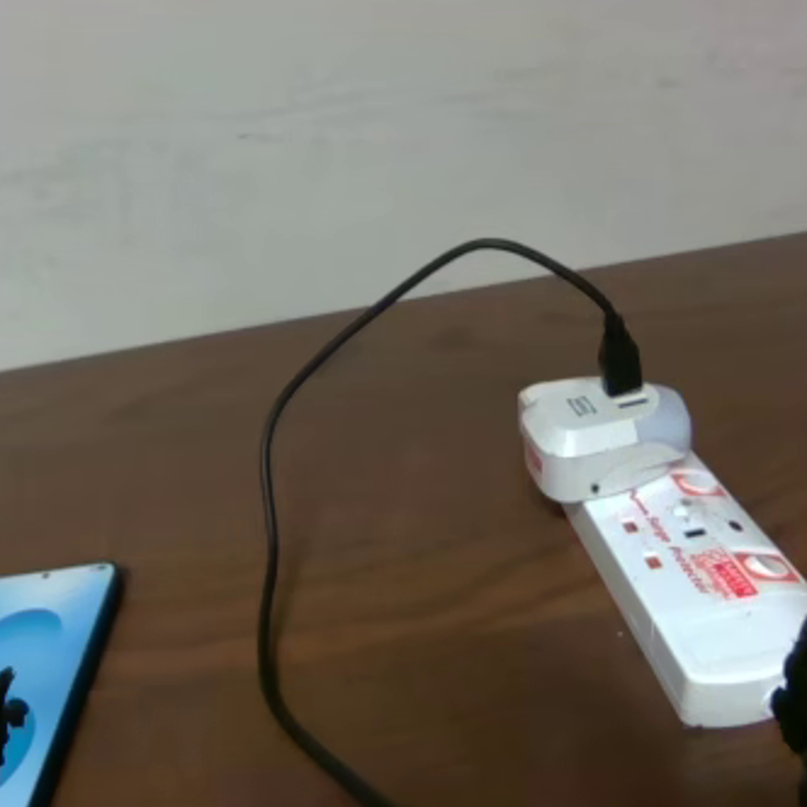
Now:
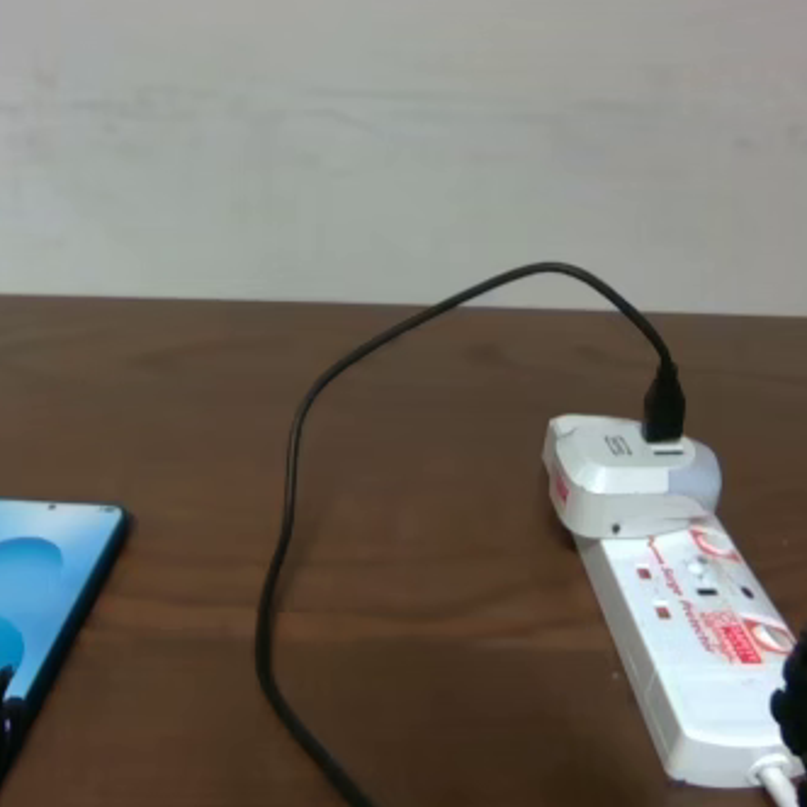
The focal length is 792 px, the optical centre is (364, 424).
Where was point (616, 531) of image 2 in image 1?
[595, 490]
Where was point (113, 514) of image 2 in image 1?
[105, 570]
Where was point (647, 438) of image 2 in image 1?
[609, 393]
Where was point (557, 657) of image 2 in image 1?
[560, 627]
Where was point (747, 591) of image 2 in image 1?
[735, 525]
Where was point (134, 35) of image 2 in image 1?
[45, 98]
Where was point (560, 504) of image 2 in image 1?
[537, 474]
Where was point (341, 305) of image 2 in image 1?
[303, 319]
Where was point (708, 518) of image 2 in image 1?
[687, 459]
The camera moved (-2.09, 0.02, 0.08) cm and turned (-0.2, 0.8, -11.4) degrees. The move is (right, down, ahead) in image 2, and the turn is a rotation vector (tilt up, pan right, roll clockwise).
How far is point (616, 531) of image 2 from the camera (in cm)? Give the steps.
Match in image 1: (595, 490)
Lens distortion: small
With the camera's turn undone = (595, 490) rotated by (0.2, -0.8, 11.4) degrees = (566, 530)
Parallax in x = 566 - 616 = -50 px
Pixels from centre = 566 - 364 = 202 px
Depth = (focal length × move right - pixels from centre × move ahead) / parallax = (792 × (-2.09) - 202 × 0.08) / (-50) = (-1655.28 - 16.16) / (-50) = -1671.44 / (-50) = 33.4 cm
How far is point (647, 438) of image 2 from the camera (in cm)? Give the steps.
Match in image 1: (609, 393)
Lens distortion: small
With the camera's turn undone = (609, 393) rotated by (0.2, -0.8, 11.4) degrees = (599, 438)
Parallax in x = 599 - 647 = -48 px
Pixels from centre = 599 - 364 = 235 px
Depth = (focal length × move right - pixels from centre × move ahead) / parallax = (792 × (-2.09) - 235 × 0.08) / (-48) = (-1655.28 - 18.8) / (-48) = -1674.08 / (-48) = 34.9 cm
